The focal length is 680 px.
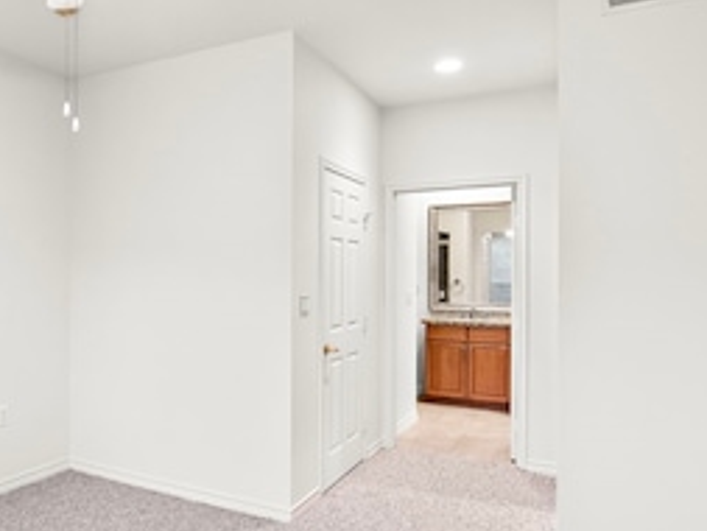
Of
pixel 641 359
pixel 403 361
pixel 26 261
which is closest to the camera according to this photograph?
pixel 641 359

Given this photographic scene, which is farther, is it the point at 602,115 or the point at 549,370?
the point at 549,370

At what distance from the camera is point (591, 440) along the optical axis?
10.2 ft

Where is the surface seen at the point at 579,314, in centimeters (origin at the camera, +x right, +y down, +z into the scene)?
(87, 21, 315)

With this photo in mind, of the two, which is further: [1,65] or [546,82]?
[546,82]

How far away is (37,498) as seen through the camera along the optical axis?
3.56 metres

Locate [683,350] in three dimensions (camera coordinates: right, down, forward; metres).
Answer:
(1.19, 0.34, 3.03)

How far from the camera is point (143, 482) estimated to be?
3.93 m

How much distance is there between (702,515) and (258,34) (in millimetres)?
2945

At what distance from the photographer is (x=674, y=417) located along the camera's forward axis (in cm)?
304

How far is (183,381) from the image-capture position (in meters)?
3.88

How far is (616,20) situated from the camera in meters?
3.13

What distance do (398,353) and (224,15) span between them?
124 inches

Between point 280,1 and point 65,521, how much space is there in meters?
2.86

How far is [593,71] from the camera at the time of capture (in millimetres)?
3136

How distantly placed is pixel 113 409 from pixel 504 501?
7.89 ft

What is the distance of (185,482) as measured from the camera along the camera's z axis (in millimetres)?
3850

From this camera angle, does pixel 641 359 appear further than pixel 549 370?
No

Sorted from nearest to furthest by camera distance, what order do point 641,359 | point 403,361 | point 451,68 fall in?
point 641,359 → point 451,68 → point 403,361

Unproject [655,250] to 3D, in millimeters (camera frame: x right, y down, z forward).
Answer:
(1105, -54, 3065)

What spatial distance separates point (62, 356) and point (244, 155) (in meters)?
1.79

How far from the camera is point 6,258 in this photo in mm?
3637

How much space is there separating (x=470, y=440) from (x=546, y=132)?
247 cm
